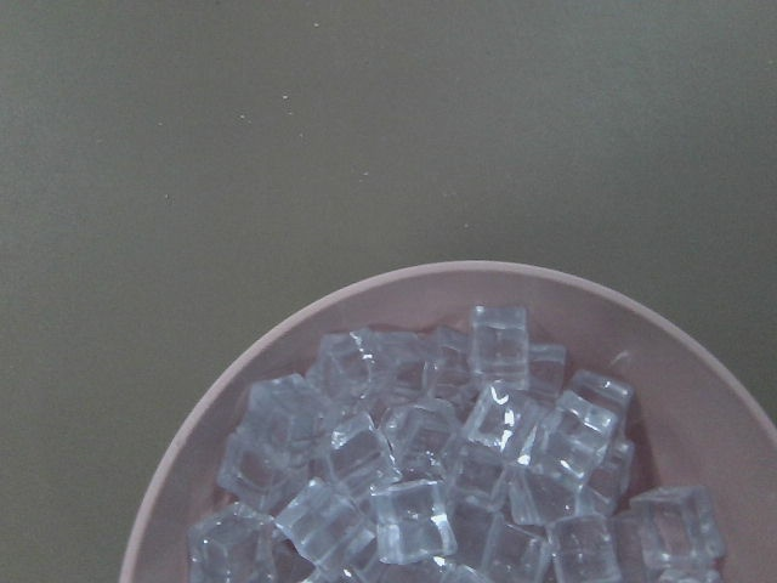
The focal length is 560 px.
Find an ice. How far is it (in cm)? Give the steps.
Pixel: (414, 528)
Edge pixels: (378, 529), (446, 514)
Span in the image = sqrt((446 - 378)**2 + (529 - 514)**2) = 70 px
True span ~ 2.4 cm
Depth = focal length * true span / span in the image = 560 * 2.4 / 70 = 19.2 cm
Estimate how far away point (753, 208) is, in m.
0.299
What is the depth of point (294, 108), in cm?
30.8
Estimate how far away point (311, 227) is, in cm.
29.0
